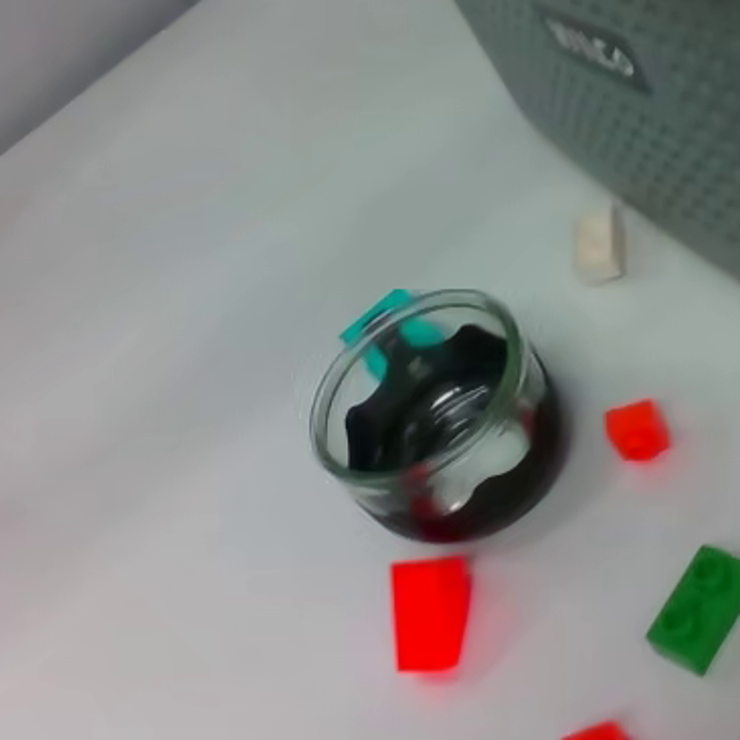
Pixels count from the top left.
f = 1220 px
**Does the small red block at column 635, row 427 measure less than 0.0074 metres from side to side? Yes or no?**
no

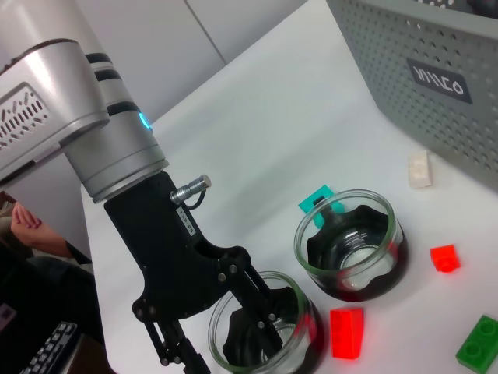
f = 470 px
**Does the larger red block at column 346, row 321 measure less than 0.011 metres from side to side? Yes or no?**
no

